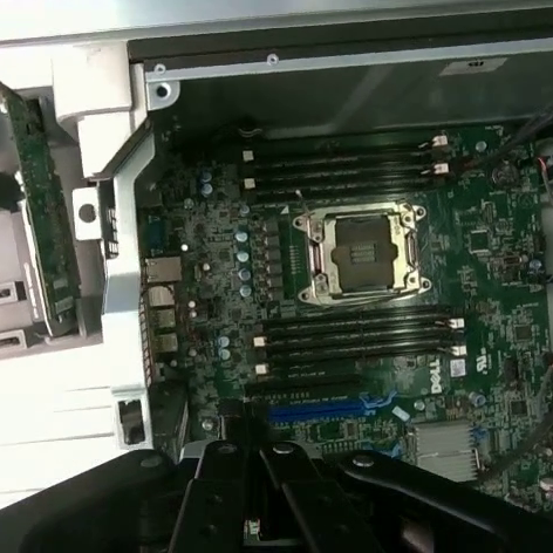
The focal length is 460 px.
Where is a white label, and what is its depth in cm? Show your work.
Pixel: (473, 69)
Opposite edges: (444, 69), (503, 63)
Apparent size = √((503 − 444)² + (69 − 63)²) = 59 px
True size ≈ 3.1 cm
Distance from the camera = focal length × true size / apparent size = 460 × 3.1 / 59 = 24.2 cm
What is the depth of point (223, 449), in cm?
10.9
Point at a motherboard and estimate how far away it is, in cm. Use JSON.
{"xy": [348, 282], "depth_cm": 35.1}
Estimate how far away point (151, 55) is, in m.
0.201
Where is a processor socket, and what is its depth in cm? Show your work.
Pixel: (361, 245)
Opposite edges: (310, 258), (417, 249)
Apparent size = √((417 − 310)² + (258 − 249)²) = 107 px
True size ≈ 8.3 cm
Distance from the camera = focal length × true size / apparent size = 460 × 8.3 / 107 = 35.7 cm
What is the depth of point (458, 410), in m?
0.357
